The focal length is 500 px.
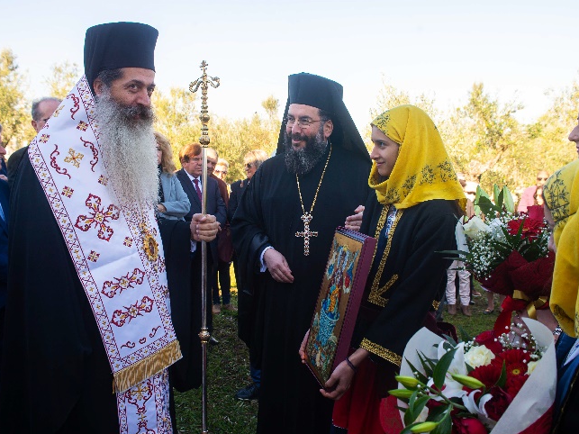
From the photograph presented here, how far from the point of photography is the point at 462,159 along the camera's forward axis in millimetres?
25412

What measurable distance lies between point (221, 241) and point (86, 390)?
4.91m

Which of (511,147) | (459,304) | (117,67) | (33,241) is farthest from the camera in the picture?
(511,147)

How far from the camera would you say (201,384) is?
3196 mm

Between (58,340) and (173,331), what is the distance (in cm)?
61

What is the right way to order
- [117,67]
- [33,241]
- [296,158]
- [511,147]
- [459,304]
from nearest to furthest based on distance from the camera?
[33,241]
[117,67]
[296,158]
[459,304]
[511,147]

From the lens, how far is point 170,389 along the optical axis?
2.73 metres

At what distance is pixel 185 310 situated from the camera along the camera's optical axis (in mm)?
2832

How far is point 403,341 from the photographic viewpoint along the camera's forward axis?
2417 mm

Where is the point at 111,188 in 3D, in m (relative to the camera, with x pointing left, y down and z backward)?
(0.89, -0.14, -2.49)

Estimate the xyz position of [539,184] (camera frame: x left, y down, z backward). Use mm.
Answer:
(-5273, -692, -10393)

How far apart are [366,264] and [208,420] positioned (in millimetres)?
2836

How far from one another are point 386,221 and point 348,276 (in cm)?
48

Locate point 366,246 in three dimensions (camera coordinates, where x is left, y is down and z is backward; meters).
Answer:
(-0.37, 0.14, -2.34)

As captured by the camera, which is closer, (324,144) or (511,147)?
(324,144)

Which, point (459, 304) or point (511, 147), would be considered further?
point (511, 147)

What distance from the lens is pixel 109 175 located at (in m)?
2.50

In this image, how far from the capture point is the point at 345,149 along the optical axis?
12.5 feet

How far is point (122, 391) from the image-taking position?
7.56 feet

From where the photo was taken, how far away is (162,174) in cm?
557

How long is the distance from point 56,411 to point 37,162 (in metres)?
1.09

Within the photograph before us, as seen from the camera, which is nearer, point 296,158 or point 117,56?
point 117,56

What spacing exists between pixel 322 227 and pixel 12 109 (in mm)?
32831
